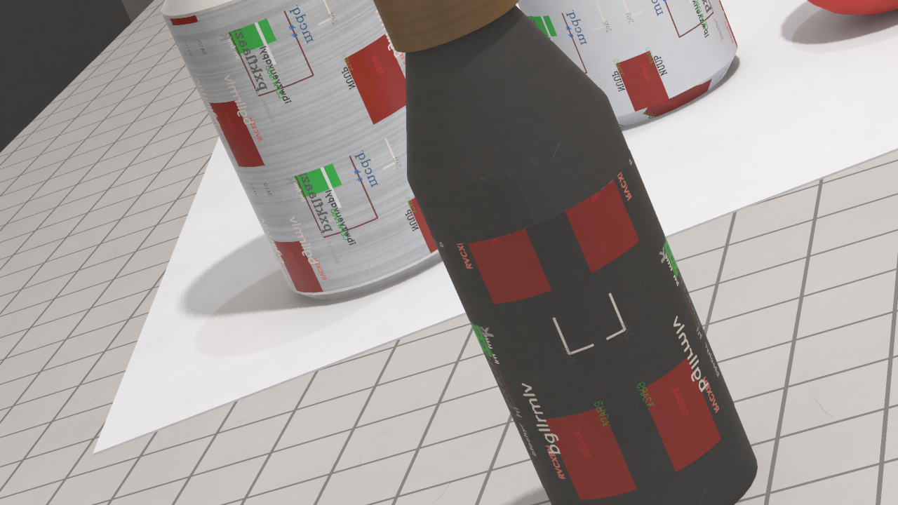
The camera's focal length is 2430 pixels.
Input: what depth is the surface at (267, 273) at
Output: 85.4 cm
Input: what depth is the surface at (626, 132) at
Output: 83.4 cm
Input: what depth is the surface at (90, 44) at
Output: 167.8 cm
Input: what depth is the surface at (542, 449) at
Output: 54.7 cm
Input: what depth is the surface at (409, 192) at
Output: 77.7 cm
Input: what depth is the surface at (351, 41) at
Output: 76.3 cm
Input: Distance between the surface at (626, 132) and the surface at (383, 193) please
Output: 10.4 cm
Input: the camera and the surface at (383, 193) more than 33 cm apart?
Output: yes
